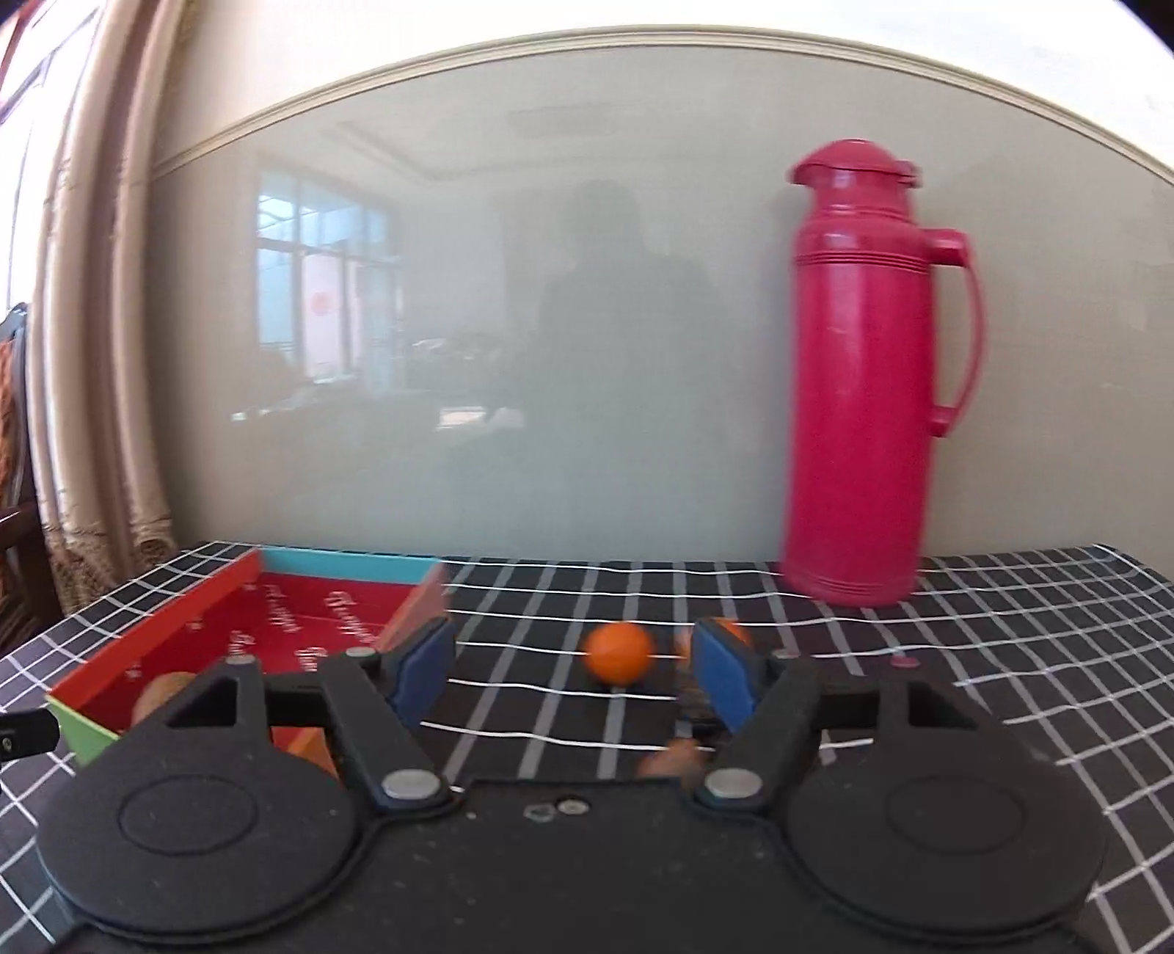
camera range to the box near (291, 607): 396 mm
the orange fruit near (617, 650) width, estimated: 41 mm
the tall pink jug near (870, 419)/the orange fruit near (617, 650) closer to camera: the orange fruit
